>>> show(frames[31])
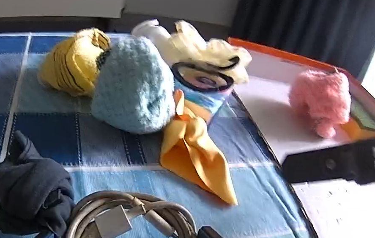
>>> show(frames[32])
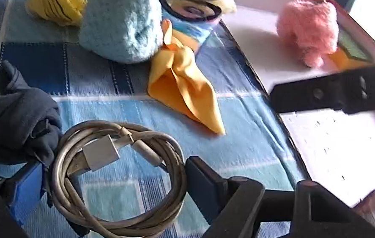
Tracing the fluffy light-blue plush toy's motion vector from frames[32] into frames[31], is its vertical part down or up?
Down
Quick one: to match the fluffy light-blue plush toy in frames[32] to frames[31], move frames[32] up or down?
Down
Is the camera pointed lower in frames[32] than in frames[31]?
Yes
